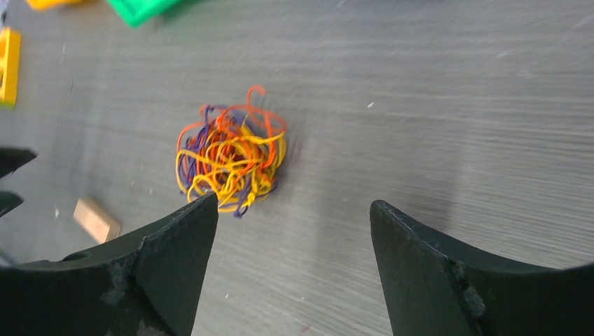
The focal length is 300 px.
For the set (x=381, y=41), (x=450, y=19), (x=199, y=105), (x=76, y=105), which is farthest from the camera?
(x=76, y=105)

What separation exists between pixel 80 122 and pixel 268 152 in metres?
0.329

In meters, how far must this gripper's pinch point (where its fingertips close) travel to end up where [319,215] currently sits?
0.092

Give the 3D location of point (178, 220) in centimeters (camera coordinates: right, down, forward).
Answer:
(-4.2, 1.8, 10.5)

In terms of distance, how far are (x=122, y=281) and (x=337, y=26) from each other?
23.7cm

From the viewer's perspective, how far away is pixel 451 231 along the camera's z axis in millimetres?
194

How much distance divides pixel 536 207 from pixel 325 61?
177 mm

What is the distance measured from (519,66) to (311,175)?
15.5cm

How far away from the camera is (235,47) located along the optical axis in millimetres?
293

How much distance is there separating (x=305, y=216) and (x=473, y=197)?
0.119m

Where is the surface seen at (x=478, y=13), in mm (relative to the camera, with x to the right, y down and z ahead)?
(119, -103, 198)

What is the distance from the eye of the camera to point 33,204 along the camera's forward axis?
45.1cm

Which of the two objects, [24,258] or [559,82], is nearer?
[559,82]

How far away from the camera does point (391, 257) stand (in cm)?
11.4

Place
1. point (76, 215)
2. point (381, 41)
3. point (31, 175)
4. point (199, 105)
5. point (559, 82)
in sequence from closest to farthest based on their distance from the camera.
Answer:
point (559, 82) → point (381, 41) → point (199, 105) → point (76, 215) → point (31, 175)

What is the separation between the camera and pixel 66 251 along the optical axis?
0.398 metres

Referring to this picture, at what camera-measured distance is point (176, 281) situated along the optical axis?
0.100m

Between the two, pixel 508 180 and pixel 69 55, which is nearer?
pixel 508 180

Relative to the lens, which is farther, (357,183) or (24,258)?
(24,258)

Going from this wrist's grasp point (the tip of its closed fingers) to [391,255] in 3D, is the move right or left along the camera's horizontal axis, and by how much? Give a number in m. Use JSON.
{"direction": "right", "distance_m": 0.038}

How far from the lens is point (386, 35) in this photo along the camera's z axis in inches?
8.90

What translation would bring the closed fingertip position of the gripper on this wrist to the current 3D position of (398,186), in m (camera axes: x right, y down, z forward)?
(0.073, -0.005, 0.063)

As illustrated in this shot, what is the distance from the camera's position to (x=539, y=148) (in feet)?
0.581

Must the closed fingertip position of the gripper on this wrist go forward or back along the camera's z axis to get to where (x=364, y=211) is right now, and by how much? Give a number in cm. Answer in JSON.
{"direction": "forward", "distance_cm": 7.2}

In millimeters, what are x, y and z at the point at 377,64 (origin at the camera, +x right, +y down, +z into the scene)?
(59, -78, 227)

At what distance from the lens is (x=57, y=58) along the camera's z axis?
18.09 inches
